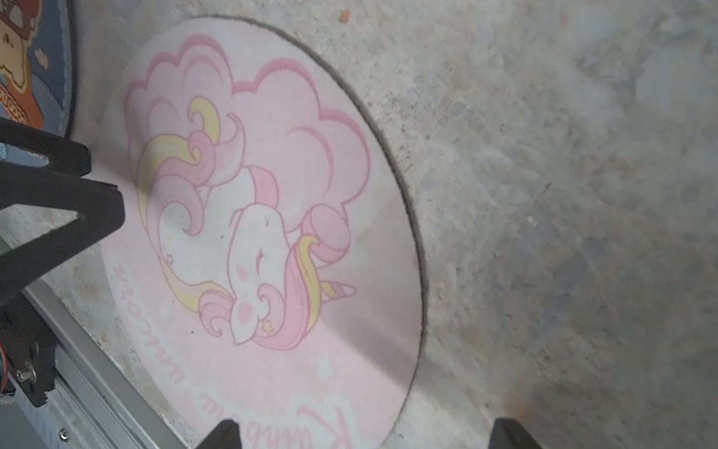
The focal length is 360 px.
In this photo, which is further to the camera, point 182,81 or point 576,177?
point 182,81

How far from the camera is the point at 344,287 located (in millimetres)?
124

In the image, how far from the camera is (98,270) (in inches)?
8.49

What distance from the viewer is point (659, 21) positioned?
71mm

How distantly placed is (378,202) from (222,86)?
2.95 inches

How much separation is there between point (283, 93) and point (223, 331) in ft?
0.338

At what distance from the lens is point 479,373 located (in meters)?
0.105

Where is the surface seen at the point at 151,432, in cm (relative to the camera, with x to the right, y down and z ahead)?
(-12.4, 11.6, 21.7)

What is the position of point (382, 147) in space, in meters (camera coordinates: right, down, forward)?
(0.007, -0.021, 0.107)

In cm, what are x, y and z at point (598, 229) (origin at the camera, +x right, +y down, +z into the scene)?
(5.6, 0.1, 8.3)

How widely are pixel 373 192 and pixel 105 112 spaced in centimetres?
15.1

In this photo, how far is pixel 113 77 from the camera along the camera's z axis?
169mm

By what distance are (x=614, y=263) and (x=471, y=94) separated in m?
0.051

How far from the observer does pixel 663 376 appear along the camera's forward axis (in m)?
0.082

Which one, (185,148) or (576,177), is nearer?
(576,177)

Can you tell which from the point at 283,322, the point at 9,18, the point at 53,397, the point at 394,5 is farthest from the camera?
the point at 53,397

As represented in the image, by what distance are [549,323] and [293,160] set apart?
91 millimetres

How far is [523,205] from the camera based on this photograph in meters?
0.090

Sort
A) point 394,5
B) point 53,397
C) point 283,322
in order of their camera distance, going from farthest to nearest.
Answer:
point 53,397 → point 283,322 → point 394,5

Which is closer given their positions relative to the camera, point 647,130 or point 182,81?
point 647,130

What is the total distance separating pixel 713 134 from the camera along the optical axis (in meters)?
0.070

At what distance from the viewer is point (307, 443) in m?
0.150

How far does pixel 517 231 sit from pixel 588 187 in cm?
1.9
